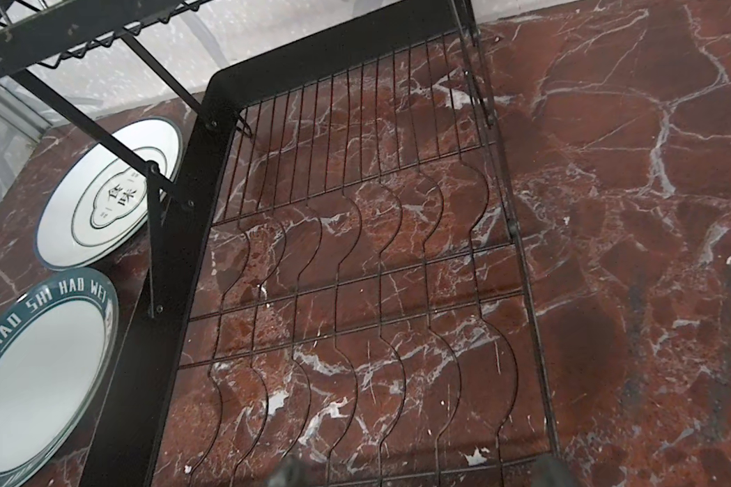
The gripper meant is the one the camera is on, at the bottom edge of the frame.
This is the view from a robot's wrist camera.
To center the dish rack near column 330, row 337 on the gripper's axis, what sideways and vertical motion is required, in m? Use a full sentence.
The in-plane displacement from the gripper axis to the dish rack near column 330, row 337 amounts to 0.069 m left and 0.159 m down.

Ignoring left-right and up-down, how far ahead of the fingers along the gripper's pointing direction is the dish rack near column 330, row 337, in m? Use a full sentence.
In the pointing direction, the distance still to close between the jaws and the dish rack near column 330, row 337 is 0.223 m.

